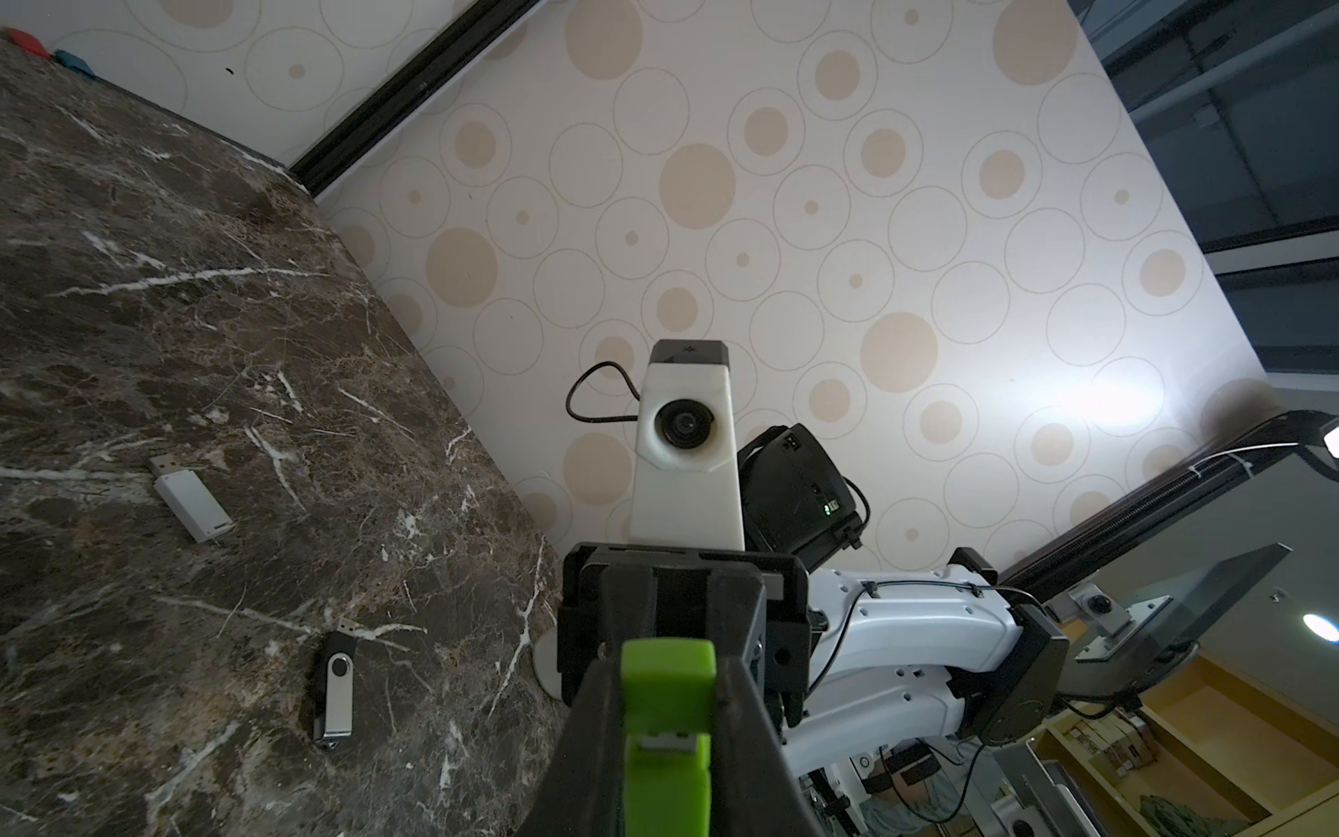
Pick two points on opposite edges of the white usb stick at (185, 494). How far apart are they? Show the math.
True span ≈ 5.9 cm
Endpoints: (156, 456), (217, 535)
Span in pixels = √((217 − 156)² + (535 − 456)²) = 100 px
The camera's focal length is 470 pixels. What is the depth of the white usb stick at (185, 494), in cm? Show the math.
Distance = focal length × true span / span in pixels = 470 × 5.9 / 100 = 27.7 cm
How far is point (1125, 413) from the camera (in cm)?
65.0
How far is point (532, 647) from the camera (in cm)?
49.1
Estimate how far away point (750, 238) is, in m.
0.650
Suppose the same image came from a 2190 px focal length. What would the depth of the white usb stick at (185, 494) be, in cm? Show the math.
Distance = focal length × true span / span in pixels = 2190 × 5.9 / 100 = 129.2 cm
